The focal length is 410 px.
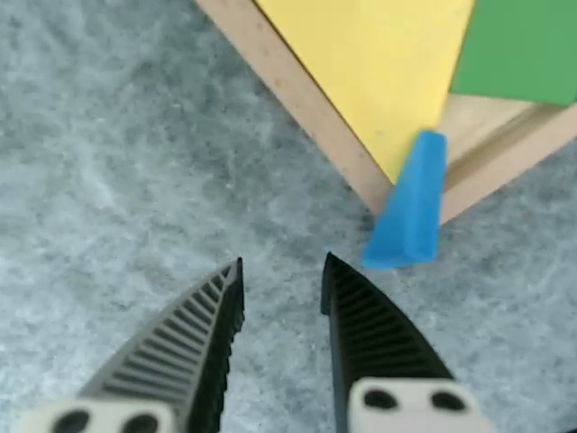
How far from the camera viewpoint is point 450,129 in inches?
4.19

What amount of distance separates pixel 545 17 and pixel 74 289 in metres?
0.16

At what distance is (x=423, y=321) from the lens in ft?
0.49

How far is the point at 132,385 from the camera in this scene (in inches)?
3.12

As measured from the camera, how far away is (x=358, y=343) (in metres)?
0.09

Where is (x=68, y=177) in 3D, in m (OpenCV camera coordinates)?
(-0.062, -0.011, 0.121)

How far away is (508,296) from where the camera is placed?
0.475 feet

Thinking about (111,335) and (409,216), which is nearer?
(409,216)

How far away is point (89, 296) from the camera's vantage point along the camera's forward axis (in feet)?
0.48

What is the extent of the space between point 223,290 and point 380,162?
5.3 cm

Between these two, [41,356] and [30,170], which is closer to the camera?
[30,170]

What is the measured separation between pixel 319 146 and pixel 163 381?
6.4 cm

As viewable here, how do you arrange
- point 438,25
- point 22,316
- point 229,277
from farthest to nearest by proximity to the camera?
point 22,316, point 229,277, point 438,25

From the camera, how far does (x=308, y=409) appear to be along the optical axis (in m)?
0.18

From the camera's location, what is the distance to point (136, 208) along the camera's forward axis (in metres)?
0.13

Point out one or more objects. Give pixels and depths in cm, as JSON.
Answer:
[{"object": "square wooden tray", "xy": [290, 90], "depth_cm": 9.7}]

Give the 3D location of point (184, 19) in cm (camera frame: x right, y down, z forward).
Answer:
(-2.3, -4.7, 10.0)

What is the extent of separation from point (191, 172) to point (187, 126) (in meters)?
0.01
